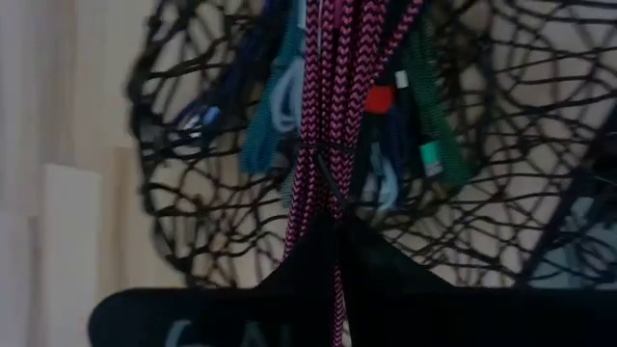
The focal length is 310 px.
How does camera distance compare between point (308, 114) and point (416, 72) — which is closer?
point (308, 114)

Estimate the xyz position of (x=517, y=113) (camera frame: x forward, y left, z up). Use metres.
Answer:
(0.278, -0.186, 0.057)

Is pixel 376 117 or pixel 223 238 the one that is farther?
pixel 223 238

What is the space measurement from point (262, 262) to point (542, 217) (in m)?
0.29

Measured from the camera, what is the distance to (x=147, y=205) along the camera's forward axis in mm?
270

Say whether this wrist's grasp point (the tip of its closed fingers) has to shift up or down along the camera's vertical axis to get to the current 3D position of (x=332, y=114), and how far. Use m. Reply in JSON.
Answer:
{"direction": "up", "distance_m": 0.039}

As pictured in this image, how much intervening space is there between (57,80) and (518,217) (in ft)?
1.39

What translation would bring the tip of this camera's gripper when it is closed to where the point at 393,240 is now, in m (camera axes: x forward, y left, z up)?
(0.196, -0.071, -0.044)

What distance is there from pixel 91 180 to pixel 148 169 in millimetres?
48

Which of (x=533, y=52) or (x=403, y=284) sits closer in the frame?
(x=403, y=284)

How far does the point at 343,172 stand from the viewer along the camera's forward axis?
0.336 ft

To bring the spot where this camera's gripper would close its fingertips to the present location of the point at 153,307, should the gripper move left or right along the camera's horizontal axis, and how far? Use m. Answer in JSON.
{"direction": "left", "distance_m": 0.027}

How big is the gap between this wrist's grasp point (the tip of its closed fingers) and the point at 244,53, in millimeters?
179

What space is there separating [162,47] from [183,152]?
0.265ft

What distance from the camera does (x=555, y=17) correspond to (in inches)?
9.99

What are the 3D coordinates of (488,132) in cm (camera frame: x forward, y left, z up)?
(28.1, -16.1, 4.0)

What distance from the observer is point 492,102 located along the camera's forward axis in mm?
272

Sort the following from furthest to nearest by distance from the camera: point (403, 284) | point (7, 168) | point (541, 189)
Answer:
1. point (541, 189)
2. point (7, 168)
3. point (403, 284)

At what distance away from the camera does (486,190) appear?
0.30 metres

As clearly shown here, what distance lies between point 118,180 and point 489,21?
331 mm

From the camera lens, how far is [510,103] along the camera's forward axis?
0.901ft

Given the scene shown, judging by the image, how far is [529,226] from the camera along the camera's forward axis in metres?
0.32

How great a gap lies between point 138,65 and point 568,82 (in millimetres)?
360

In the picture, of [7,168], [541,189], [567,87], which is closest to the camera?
[7,168]

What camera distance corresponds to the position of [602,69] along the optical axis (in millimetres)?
273

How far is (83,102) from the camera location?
0.23 m

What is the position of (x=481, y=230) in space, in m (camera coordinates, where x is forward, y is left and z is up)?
(0.318, -0.175, -0.056)
